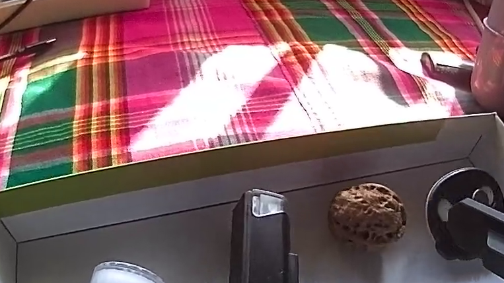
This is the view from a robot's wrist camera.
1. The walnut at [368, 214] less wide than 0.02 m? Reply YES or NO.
NO
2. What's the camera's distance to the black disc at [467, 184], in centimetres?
roughly 16.7 cm
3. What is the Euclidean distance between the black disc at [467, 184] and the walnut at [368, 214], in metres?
roughly 0.055 m
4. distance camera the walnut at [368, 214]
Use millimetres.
roughly 153 mm
